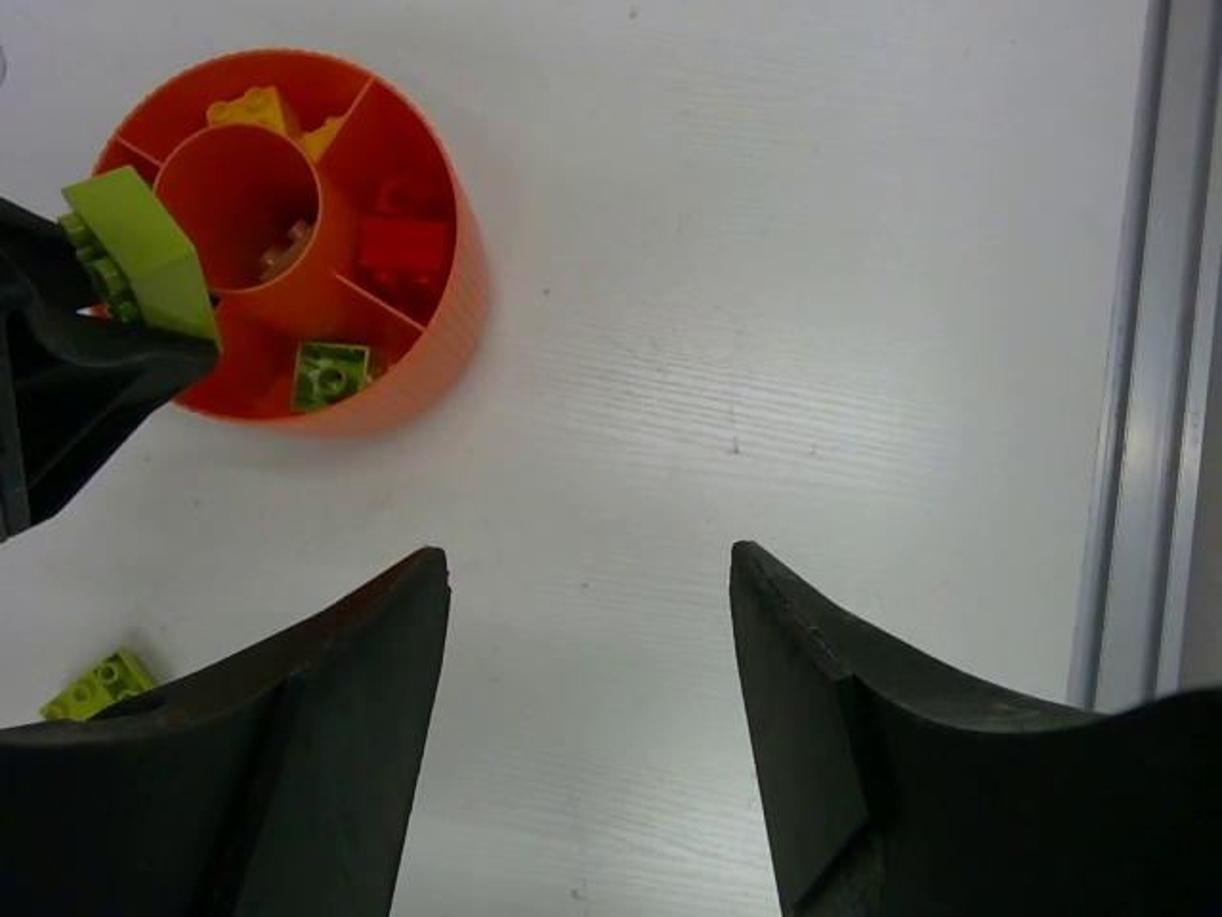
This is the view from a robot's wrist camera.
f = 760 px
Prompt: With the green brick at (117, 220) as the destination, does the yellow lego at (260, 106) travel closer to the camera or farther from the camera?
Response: closer

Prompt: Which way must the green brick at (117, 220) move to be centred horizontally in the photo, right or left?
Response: right

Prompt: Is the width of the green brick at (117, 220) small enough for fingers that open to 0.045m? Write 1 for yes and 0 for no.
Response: 1

